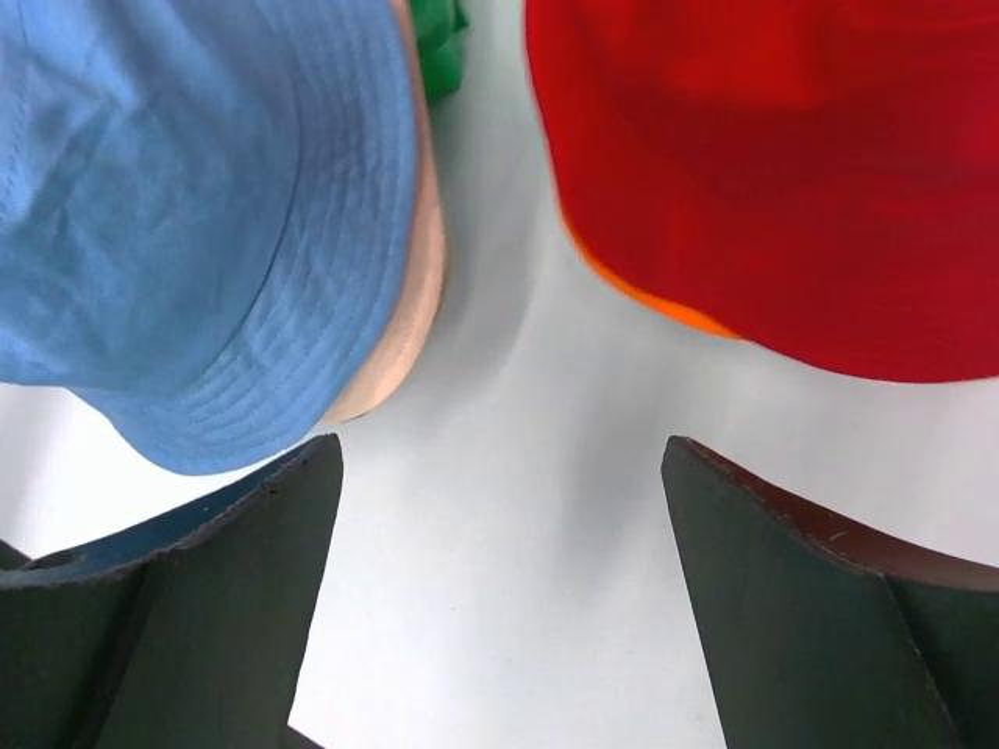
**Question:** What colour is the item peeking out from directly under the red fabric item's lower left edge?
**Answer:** Orange

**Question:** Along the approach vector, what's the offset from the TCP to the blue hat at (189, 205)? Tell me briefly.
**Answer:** 63 millimetres forward.

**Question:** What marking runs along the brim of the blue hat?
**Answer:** Curved rows of stitching

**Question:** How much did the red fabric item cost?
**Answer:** The photo doesn't show its price, so I can't tell.

